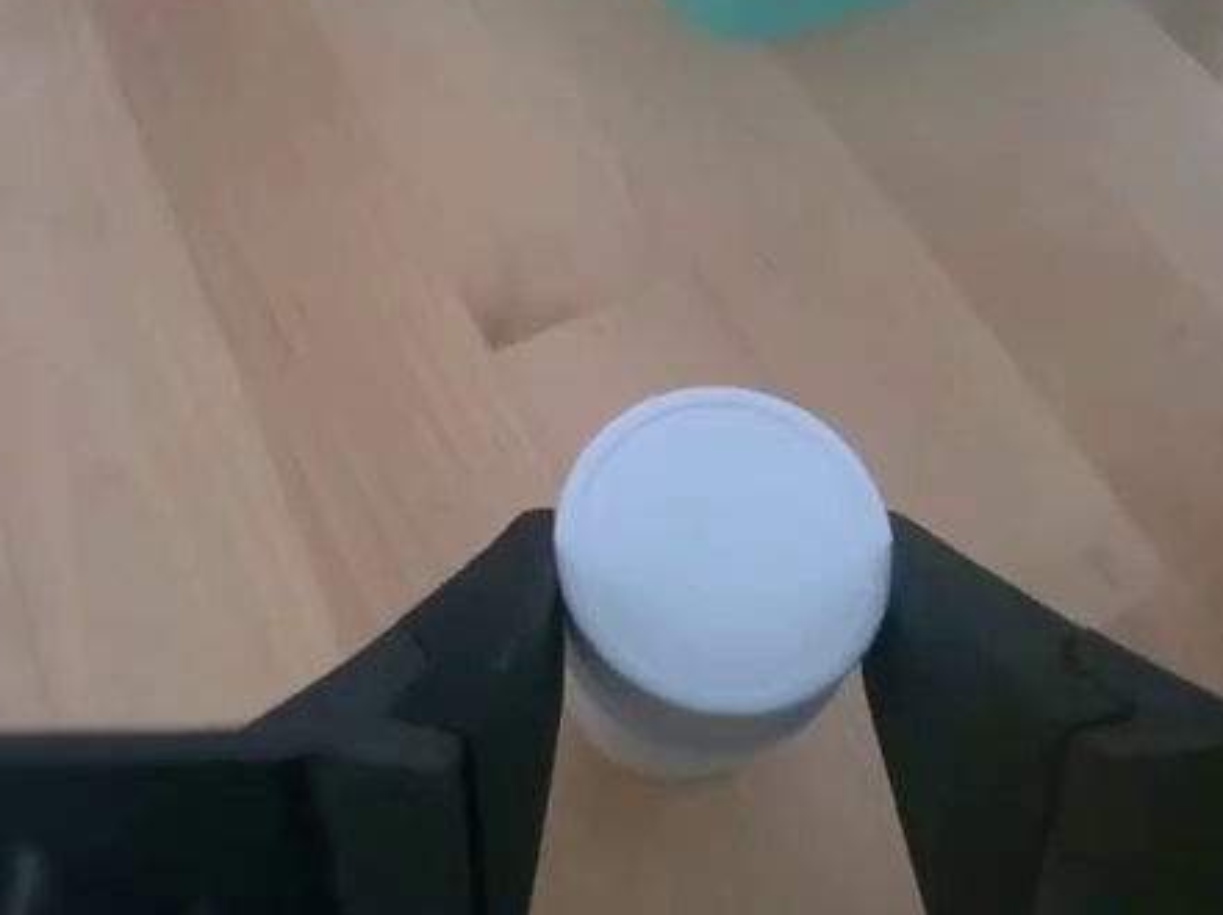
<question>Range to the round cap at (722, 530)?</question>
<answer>The camera is separated from the round cap at (722, 530) by 3.7 inches.</answer>
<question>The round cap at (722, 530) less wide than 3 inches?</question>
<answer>yes</answer>
